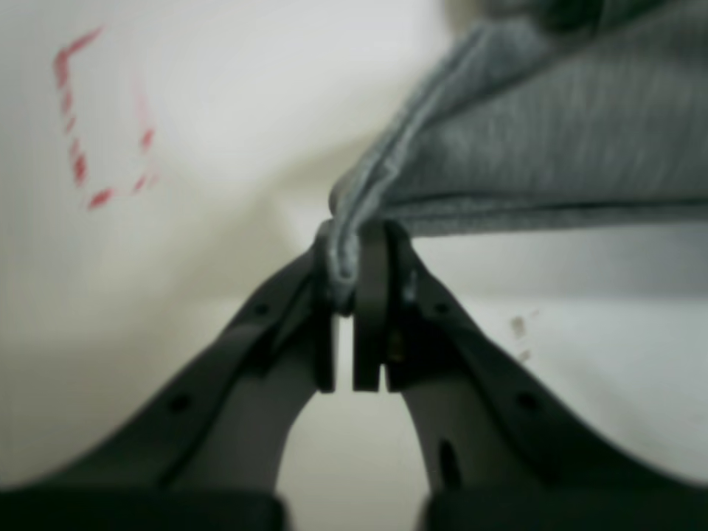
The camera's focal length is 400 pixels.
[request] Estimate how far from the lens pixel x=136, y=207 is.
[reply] ~322 millimetres
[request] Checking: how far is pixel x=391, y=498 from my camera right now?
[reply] ~224 millimetres
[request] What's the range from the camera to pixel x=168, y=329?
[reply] ~294 millimetres
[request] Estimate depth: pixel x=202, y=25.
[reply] ~311 millimetres
